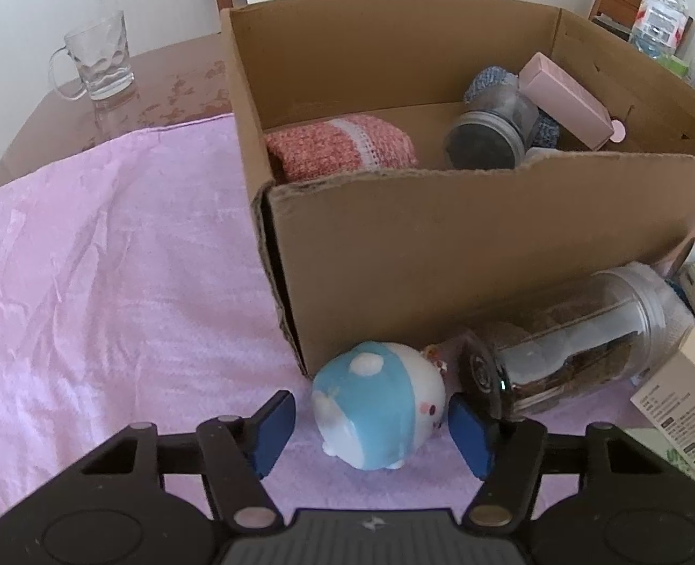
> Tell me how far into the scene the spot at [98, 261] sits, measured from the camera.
around 8.4 in
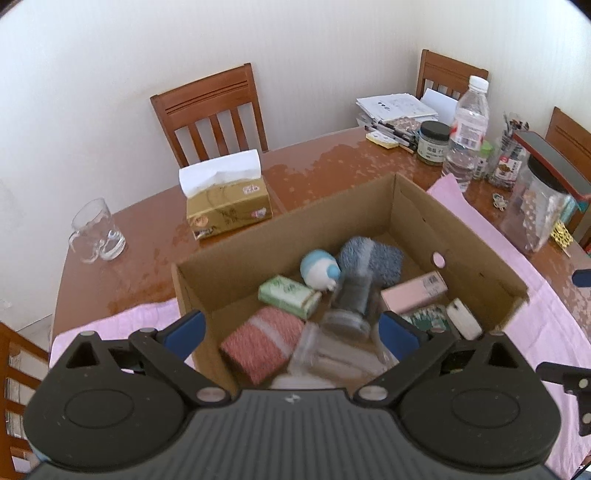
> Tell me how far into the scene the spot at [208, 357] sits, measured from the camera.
around 8.8 in
